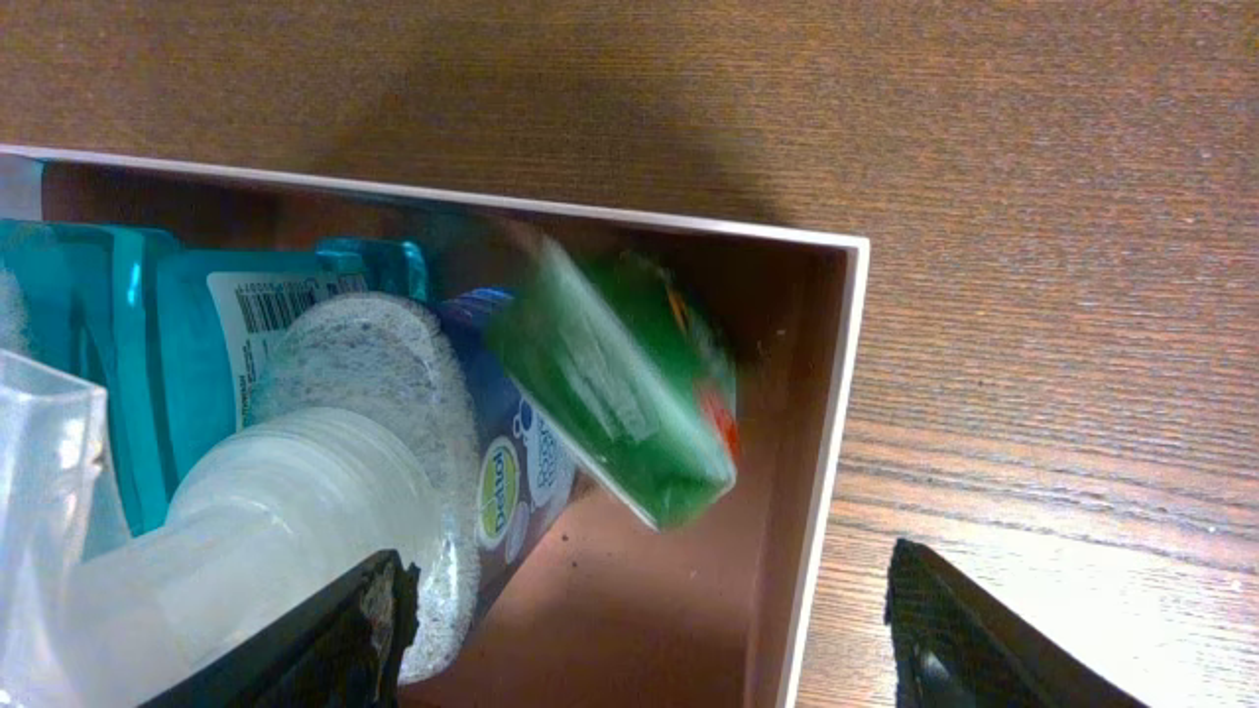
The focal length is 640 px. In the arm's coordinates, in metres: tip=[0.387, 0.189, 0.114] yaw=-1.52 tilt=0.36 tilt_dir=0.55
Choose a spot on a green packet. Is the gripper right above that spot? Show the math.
Green packet: pixel (610, 351)
Where the gripper would land: (656, 502)
Error right in the image ~ -0.009 m
Error up in the image ~ 0.031 m
Image right, in the arm's axes = (cos(yaw), sin(yaw)) = (cos(-1.52), sin(-1.52)) = (0.051, -0.999)
Image up, in the arm's axes = (-sin(yaw), cos(yaw)) = (0.999, 0.051)
Move = error right * image right + error up * image up = -0.009 * (0.051, -0.999) + 0.031 * (0.999, 0.051) = (0.031, 0.011) m
Target = tip + move = (0.387, 0.189) + (0.031, 0.011) = (0.418, 0.200) m
Length of the move = sqrt(0.031**2 + 0.011**2) = 0.033 m
Lined up (within 0.02 m)? 0.033 >= 0.02, so no
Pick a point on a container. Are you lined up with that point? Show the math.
Container: pixel (644, 618)
Where the gripper would land: (656, 502)
Error right in the image ~ -0.016 m
Error up in the image ~ -0.075 m
Image right, in the arm's axes = (cos(yaw), sin(yaw)) = (cos(-1.52), sin(-1.52)) = (0.051, -0.999)
Image up, in the arm's axes = (-sin(yaw), cos(yaw)) = (0.999, 0.051)
Move = error right * image right + error up * image up = -0.016 * (0.051, -0.999) + (-0.075) * (0.999, 0.051) = (-0.076, 0.012) m
Target = tip + move = (0.387, 0.189) + (-0.076, 0.012) = (0.311, 0.201) m
Length of the move = sqrt((-0.076)**2 + 0.012**2) = 0.077 m
Lined up (within 0.02 m)? 0.077 >= 0.02, so no
